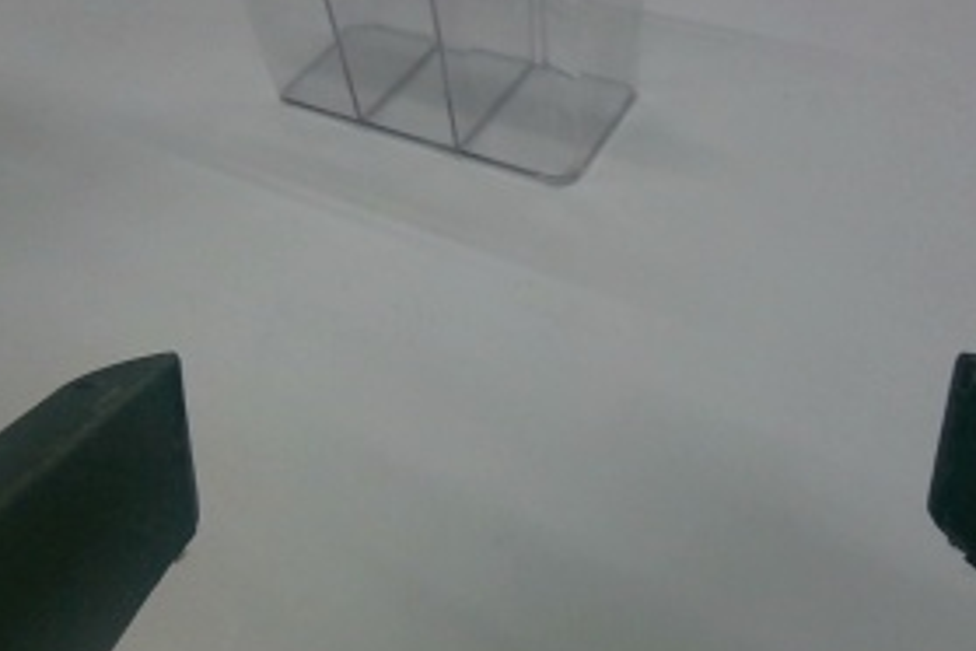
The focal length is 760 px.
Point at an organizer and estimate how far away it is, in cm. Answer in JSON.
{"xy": [446, 22], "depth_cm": 22.6}
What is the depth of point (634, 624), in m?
0.16
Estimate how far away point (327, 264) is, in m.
0.24
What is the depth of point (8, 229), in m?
0.27
